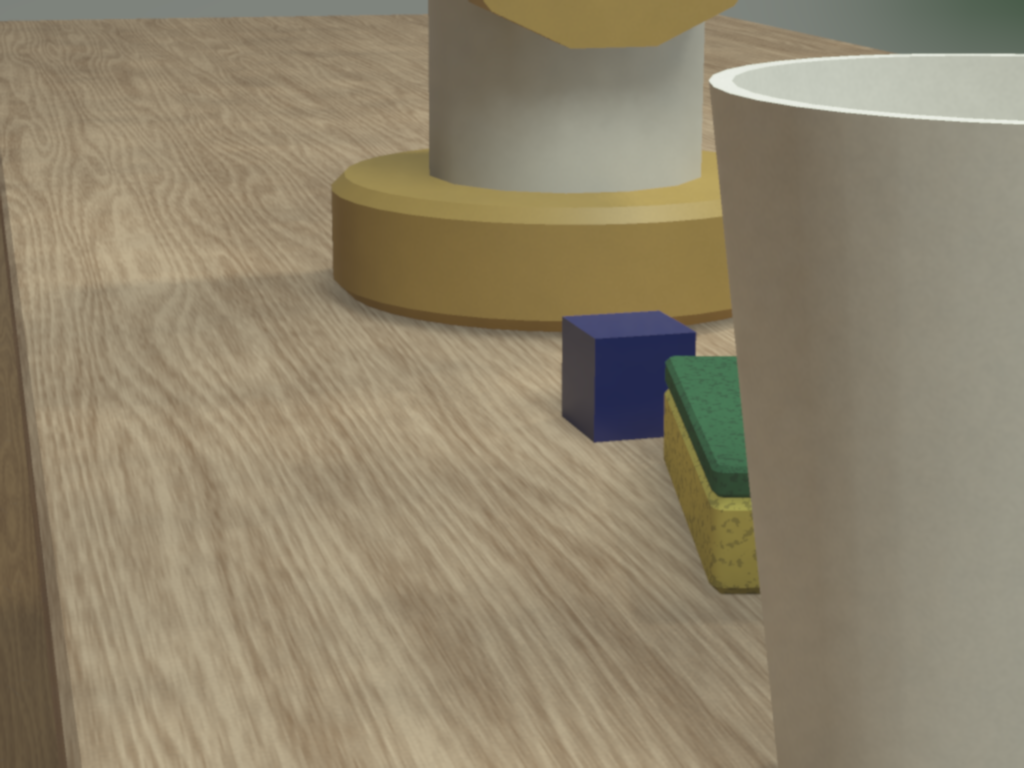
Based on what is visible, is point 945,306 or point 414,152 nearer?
point 945,306

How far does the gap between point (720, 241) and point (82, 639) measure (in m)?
0.277

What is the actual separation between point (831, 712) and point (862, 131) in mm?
79

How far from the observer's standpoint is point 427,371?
55.3 centimetres

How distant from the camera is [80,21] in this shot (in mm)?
1674

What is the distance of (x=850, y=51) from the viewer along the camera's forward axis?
1.443 m

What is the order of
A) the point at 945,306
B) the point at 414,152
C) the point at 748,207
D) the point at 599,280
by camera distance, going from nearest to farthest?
the point at 945,306, the point at 748,207, the point at 599,280, the point at 414,152

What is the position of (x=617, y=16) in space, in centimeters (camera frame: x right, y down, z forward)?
(2.9, -10.0, 57.7)

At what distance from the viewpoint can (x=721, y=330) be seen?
0.601m

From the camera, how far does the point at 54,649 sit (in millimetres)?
365

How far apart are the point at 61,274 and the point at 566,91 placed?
18.5 cm

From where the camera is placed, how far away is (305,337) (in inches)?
23.26

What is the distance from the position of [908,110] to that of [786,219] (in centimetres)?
6.5

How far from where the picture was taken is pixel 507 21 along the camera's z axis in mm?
597

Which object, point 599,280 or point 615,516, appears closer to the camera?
point 615,516

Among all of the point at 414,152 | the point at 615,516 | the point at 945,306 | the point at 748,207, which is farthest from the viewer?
the point at 414,152

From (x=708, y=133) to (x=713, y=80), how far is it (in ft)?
2.457

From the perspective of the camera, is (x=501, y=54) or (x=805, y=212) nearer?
(x=805, y=212)

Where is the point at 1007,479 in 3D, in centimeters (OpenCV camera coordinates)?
(5.9, 1.1, 25.1)

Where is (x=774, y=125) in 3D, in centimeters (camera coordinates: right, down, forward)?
(3.2, -3.1, 25.6)

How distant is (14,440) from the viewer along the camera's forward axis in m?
2.827

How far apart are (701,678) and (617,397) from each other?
0.145 meters

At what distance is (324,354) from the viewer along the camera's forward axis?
57.1 cm
